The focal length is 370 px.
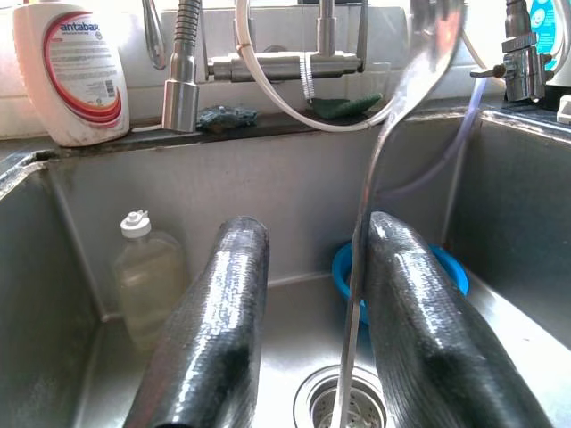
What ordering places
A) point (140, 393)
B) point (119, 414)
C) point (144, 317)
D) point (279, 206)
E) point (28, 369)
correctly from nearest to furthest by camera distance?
point (140, 393), point (28, 369), point (119, 414), point (144, 317), point (279, 206)

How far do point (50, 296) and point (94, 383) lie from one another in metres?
0.110

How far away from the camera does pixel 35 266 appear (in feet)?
1.030

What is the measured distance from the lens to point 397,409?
6.6 centimetres

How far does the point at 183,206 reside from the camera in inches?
16.50

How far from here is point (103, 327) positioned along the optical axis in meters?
0.432

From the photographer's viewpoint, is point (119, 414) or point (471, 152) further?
point (471, 152)

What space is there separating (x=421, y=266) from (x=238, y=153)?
36.4 cm

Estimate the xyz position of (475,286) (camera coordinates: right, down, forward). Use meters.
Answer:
(0.257, 0.100, 0.480)

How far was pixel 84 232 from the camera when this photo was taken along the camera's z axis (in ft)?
1.306

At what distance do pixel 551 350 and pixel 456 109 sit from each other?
0.314 metres

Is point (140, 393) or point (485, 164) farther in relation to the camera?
point (485, 164)

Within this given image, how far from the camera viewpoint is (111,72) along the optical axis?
36.9 centimetres

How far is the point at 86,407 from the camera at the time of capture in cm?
34.7

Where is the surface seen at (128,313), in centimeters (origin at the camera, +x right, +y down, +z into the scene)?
(-17.5, 11.0, 38.8)

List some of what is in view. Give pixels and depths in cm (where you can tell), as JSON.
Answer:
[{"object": "drain", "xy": [365, 408]}, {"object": "thin metal utensil handle", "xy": [362, 267], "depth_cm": 9.0}, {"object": "small bottle", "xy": [146, 271], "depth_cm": 37.1}]

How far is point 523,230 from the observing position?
1.366 feet

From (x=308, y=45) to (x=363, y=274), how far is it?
0.412 metres
